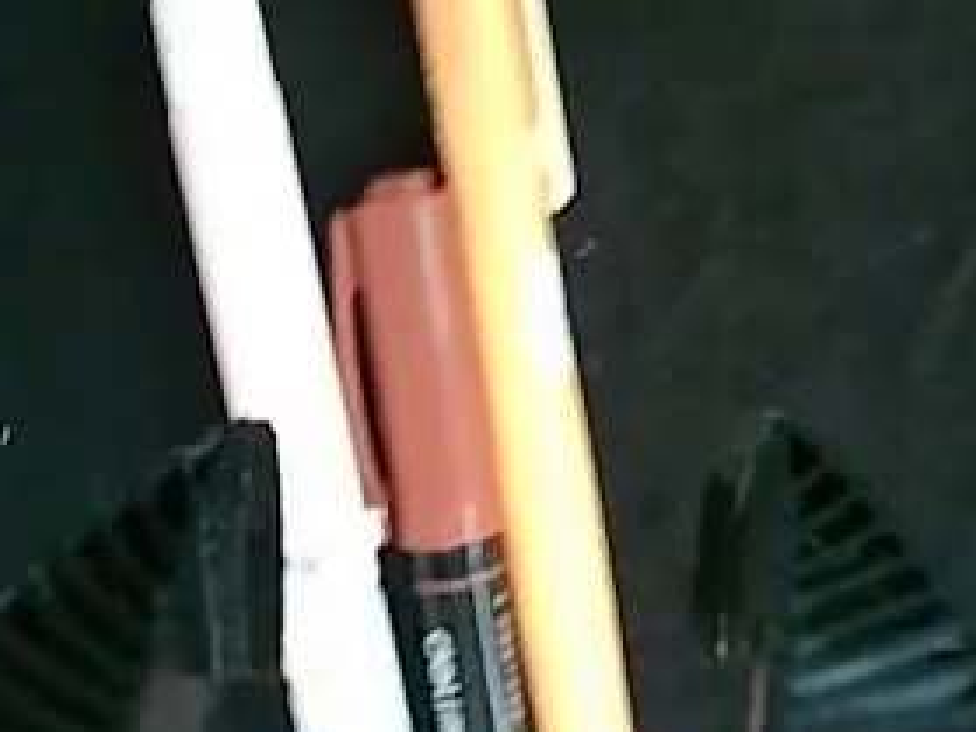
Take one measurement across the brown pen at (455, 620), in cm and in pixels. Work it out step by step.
Physical size ≈ 1.3 cm
Edge pixels: (397, 630), (507, 612)
Size in pixels = √((507 - 397)² + (630 - 612)²) = 111 px
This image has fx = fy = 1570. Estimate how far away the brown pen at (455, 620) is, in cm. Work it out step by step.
Distance from the camera = focal length × physical size / size in pixels = 1570 × 1.3 / 111 = 18.4 cm
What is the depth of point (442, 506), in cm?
18.1
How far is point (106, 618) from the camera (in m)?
0.109
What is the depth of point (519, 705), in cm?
18.2
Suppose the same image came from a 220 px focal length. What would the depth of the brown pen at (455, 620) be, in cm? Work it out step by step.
Distance from the camera = focal length × physical size / size in pixels = 220 × 1.3 / 111 = 2.6 cm
